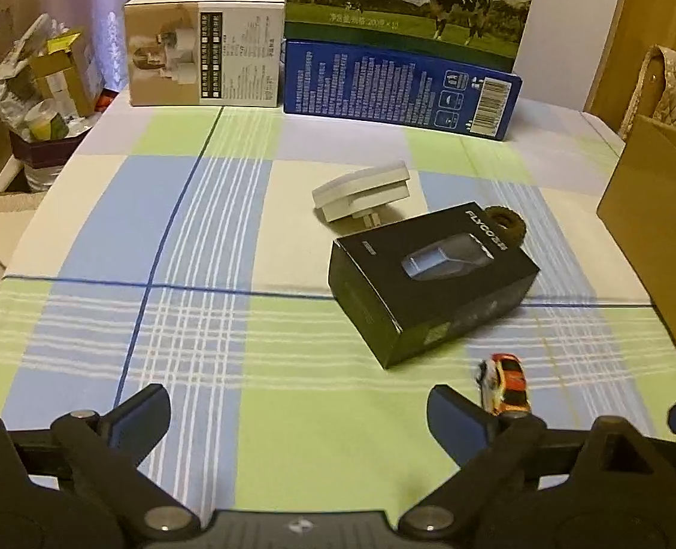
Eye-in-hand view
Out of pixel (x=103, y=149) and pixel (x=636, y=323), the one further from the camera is pixel (x=103, y=149).
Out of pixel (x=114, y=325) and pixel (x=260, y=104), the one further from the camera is pixel (x=260, y=104).
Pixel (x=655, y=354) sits 31.2 cm from the camera.
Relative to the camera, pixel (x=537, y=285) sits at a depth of 34.9 cm.
